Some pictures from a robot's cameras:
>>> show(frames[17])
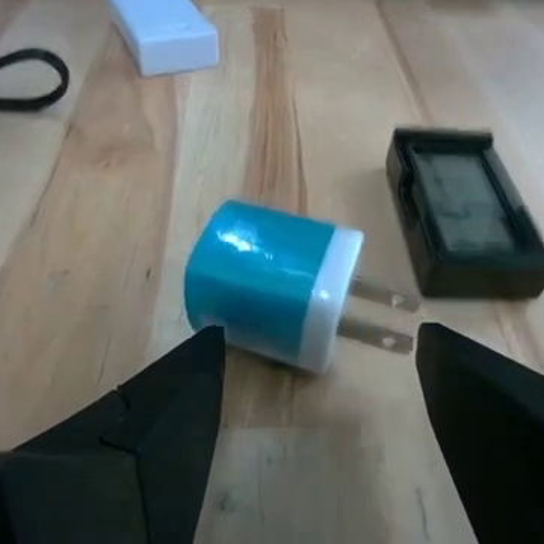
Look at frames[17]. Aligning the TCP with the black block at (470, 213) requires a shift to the right.
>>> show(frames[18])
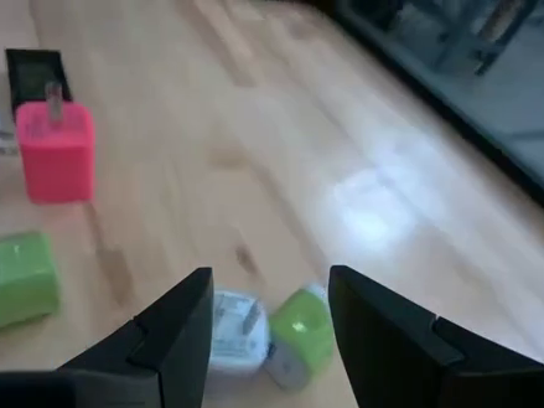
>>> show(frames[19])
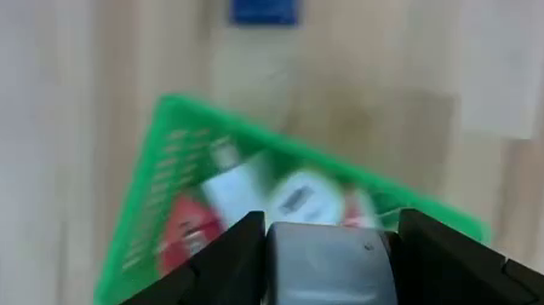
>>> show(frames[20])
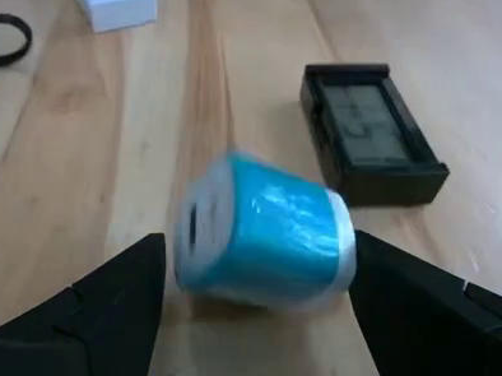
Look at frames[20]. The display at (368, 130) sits 0.06 m from the gripper's fingertips.
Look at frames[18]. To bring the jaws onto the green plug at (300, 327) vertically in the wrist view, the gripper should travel 0.04 m down.
